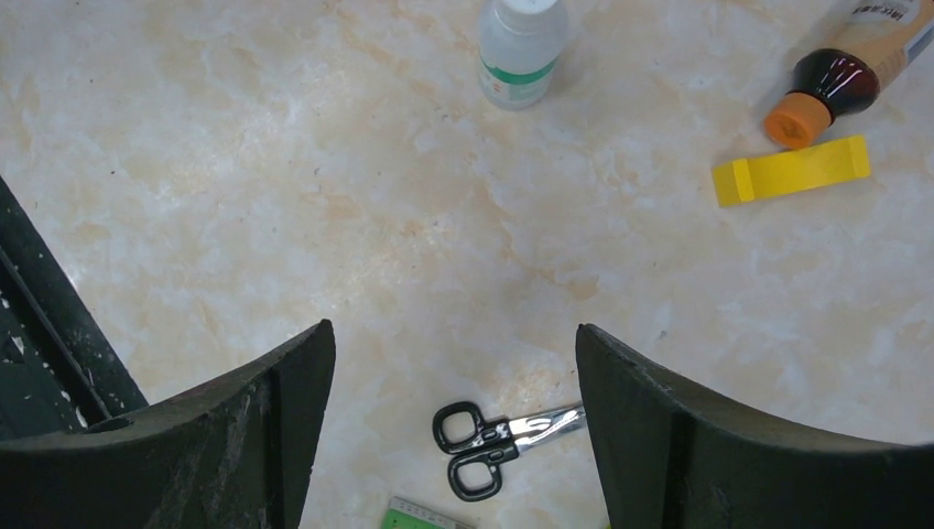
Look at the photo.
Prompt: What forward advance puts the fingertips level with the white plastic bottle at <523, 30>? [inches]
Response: 5.4

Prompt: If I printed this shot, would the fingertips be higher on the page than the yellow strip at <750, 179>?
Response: no

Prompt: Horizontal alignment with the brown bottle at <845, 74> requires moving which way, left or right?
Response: right

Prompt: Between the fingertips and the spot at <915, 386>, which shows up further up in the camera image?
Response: the fingertips

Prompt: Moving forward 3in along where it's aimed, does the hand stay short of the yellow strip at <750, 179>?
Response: yes

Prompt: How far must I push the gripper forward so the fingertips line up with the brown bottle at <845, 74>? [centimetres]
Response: 16.1

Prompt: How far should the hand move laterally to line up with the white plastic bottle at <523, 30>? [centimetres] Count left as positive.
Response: -2.9

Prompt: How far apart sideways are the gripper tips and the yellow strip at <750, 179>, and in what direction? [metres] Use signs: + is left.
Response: -0.171

